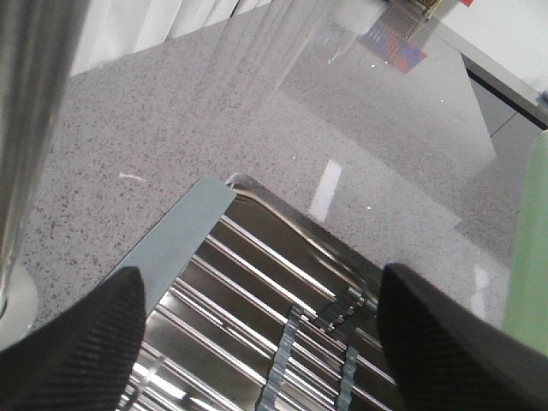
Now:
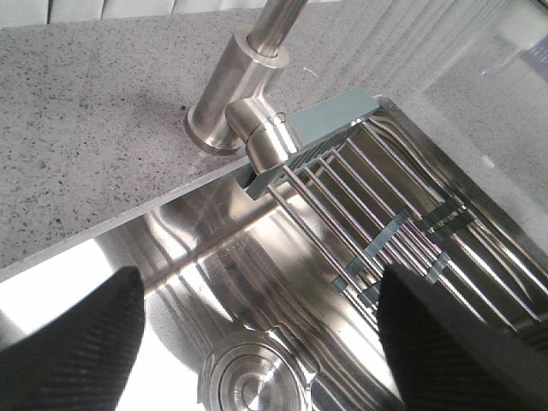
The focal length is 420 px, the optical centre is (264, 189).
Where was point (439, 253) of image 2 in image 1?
[345, 350]
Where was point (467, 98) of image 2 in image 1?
[330, 134]
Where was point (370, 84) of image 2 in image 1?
[219, 161]
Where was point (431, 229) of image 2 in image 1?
[330, 327]
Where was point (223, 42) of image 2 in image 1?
out of view
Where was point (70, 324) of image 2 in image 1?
on the gripper
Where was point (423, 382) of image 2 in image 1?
on the gripper
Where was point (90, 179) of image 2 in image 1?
out of view
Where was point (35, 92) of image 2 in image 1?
out of view
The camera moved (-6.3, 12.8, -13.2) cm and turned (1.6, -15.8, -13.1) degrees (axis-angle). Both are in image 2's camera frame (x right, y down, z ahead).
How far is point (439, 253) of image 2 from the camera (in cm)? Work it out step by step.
Match in image 1: (345, 350)
Lens distortion: small
Corrected for the turn = (345, 350) rotated by (-1.6, 15.8, 13.1) degrees = (430, 408)
Shift in y = 408 - 253 = 155 px
Pixels from centre = 408 - 189 = 219 px
Depth = (focal length × move down - pixels from centre × move ahead) / shift = (420 × 12.8 - 219 × (-13.2)) / 155 = (5376 - (-2890.8)) / 155 = 8266.8 / 155 = 53.3 cm
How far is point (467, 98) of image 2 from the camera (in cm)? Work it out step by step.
Match in image 1: (330, 134)
Lens distortion: small
Corrected for the turn = (330, 134) rotated by (-1.6, 15.8, 13.1) degrees = (467, 173)
Shift in y = 173 - 98 = 75 px
Pixels from centre = 173 - 189 = -16 px
Depth = (focal length × move down - pixels from centre × move ahead) / shift = (420 × 12.8 - (-16) × (-13.2)) / 75 = (5376 - 211.2) / 75 = 5164.8 / 75 = 68.9 cm
